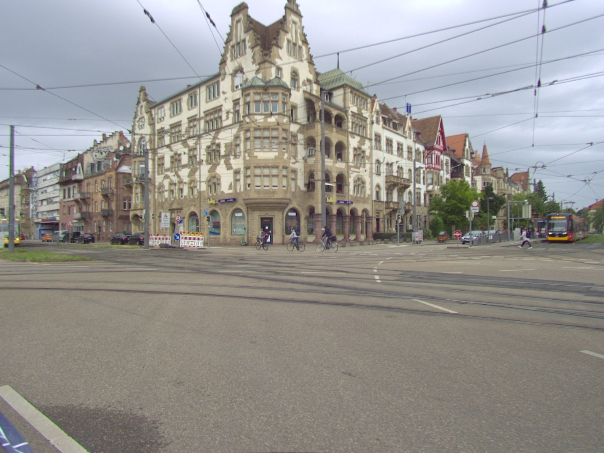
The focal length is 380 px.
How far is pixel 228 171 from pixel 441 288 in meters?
33.3

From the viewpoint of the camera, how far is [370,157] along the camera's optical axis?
155 ft

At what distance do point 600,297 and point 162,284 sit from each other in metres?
10.6

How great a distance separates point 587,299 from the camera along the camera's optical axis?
7.87 metres

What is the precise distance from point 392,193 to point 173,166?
102 feet

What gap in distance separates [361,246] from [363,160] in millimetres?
13694

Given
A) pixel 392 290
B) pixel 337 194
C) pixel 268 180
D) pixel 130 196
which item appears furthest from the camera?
pixel 130 196

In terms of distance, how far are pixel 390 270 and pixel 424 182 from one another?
54.7 meters

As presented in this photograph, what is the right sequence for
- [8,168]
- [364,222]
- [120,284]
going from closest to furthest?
[120,284] → [8,168] → [364,222]

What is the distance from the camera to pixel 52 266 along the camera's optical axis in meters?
17.1

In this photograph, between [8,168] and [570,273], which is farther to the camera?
[8,168]

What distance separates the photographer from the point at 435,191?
216 ft

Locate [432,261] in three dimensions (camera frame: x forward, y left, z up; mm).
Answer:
(18638, -6362, -1653)

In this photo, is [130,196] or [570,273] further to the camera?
[130,196]

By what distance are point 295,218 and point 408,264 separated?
25.1 metres

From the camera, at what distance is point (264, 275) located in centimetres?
1304

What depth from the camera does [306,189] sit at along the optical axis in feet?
134

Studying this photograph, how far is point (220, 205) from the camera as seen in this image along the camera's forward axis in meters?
41.1

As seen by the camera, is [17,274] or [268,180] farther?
[268,180]

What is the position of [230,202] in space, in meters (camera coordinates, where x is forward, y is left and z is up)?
(39.35, 7.48, 2.44)

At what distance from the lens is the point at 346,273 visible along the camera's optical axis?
1349 cm

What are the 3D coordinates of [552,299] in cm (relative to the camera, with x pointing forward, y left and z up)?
(808, -523, -147)

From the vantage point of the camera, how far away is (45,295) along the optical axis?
8683mm
